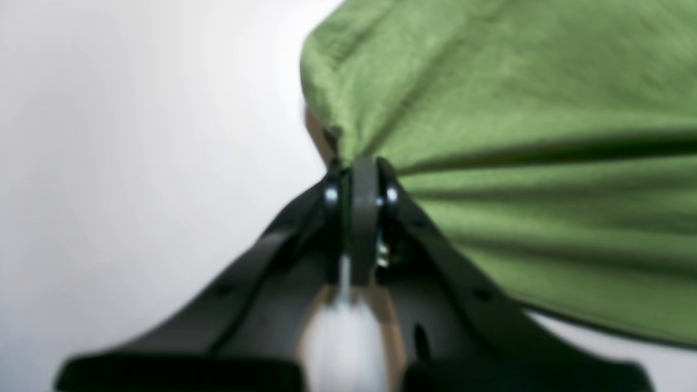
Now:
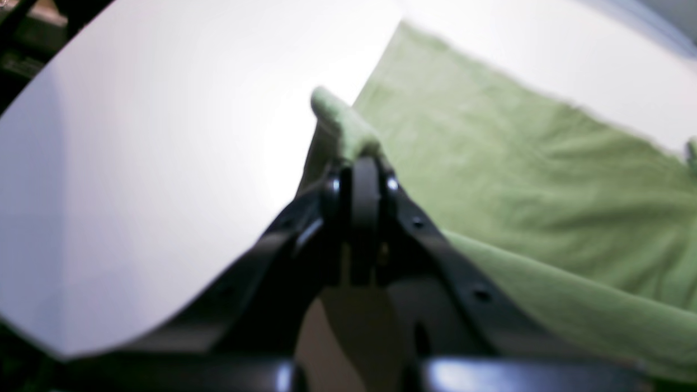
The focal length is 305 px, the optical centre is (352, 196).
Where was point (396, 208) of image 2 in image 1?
on the gripper
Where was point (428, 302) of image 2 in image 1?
on the gripper
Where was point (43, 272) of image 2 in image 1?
out of view
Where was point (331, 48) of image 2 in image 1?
out of view
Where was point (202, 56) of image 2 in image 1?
out of view
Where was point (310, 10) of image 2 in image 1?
out of view
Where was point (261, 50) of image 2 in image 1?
out of view
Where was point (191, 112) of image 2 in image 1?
out of view
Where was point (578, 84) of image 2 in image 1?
out of view
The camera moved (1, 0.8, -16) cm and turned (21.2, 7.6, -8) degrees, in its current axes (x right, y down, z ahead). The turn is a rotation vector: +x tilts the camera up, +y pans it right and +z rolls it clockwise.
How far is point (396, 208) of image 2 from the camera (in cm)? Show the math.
Same point in image 1: it moves with the camera, so can't triangulate
Depth ≈ 9.4 cm
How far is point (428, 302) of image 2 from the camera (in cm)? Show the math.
Same point in image 1: it moves with the camera, so can't triangulate
Depth ≈ 7.3 cm
